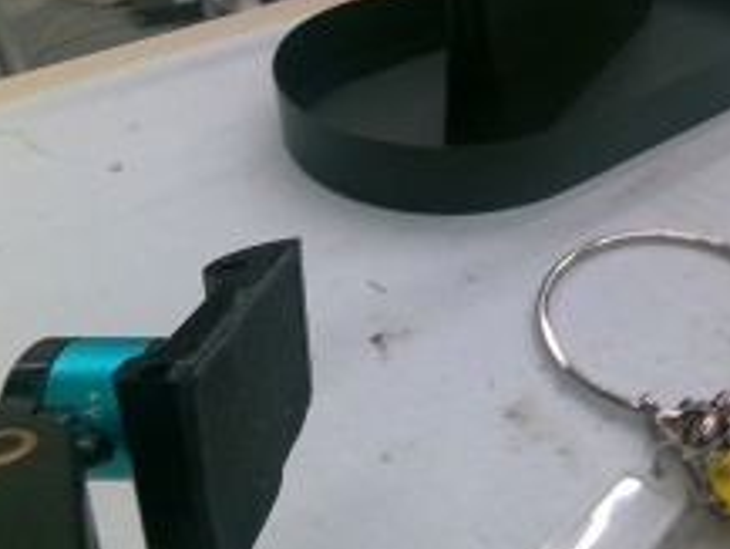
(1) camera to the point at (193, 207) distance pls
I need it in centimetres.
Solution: The point at (193, 207) sits about 29.8 centimetres away.
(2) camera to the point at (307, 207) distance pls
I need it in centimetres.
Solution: The point at (307, 207) sits about 29.1 centimetres away.
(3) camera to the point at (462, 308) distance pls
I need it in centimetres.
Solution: The point at (462, 308) sits about 23.8 centimetres away.
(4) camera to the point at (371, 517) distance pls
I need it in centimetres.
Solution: The point at (371, 517) sits about 18.6 centimetres away.
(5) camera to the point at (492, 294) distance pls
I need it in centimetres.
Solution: The point at (492, 294) sits about 24.2 centimetres away.
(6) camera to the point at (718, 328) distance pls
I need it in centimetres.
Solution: The point at (718, 328) sits about 21.9 centimetres away.
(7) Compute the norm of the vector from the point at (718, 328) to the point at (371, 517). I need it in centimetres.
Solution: They're about 12.3 centimetres apart.
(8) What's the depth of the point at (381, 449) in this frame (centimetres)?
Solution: Approximately 20.0 centimetres.
